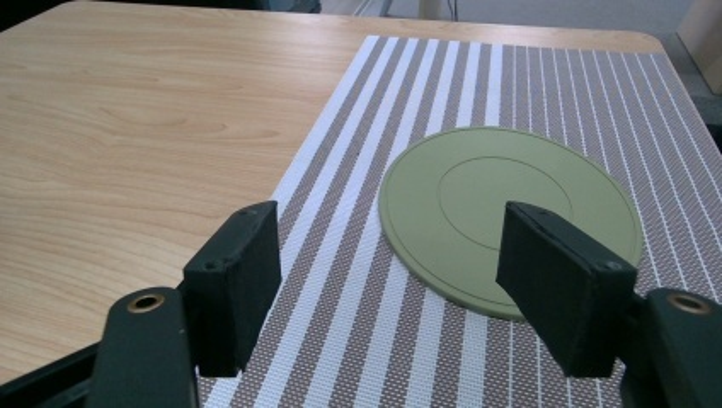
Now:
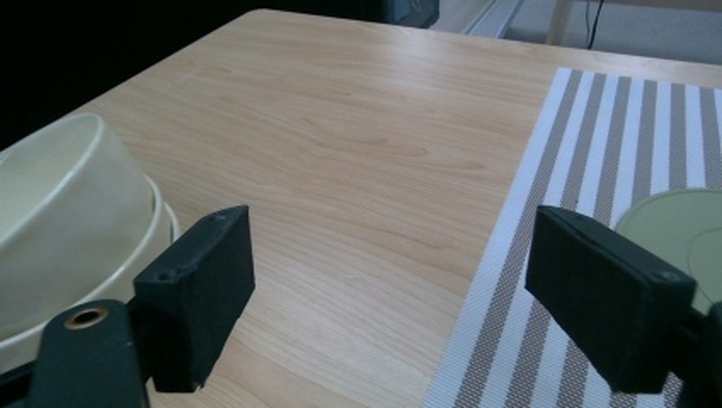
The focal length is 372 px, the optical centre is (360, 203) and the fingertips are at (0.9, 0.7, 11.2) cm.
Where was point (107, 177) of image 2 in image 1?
out of view
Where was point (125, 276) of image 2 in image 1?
out of view
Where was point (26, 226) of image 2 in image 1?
out of view
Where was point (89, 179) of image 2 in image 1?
out of view
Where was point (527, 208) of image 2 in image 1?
[311, 166]
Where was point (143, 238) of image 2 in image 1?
out of view
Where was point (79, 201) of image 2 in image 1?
out of view
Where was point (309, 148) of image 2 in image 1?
[100, 138]
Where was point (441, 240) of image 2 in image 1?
[221, 209]
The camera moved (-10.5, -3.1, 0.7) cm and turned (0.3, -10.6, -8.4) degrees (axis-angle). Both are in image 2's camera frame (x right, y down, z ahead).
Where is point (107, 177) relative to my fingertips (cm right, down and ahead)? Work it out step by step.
Match in image 1: out of view, so can't triangulate
Depth ~ 16.0 cm
Right of the camera = (x - centre x) * depth / focal length = (107 - 360) * 16.0 / 372 = -10.9 cm
Down from the camera = (y - centre y) * depth / focal length = (177 - 203) * 16.0 / 372 = -1.1 cm
Offset = (right, down, depth) - fingertips = (-10.9, -1.1, 16.0) - (0.9, 0.7, 11.2) = (-11.8, -1.8, 4.8) cm
Between the fingers? no
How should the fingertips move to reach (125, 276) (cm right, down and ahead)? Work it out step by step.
Match in image 1: out of view, so can't triangulate
Depth ~ 16.5 cm
Right of the camera = (x - centre x) * depth / focal length = (125 - 360) * 16.5 / 372 = -10.4 cm
Down from the camera = (y - centre y) * depth / focal length = (276 - 203) * 16.5 / 372 = 3.2 cm
Offset = (right, down, depth) - fingertips = (-10.4, 3.2, 16.5) - (0.9, 0.7, 11.2) = (-11.3, 2.5, 5.3) cm
Between the fingers? no
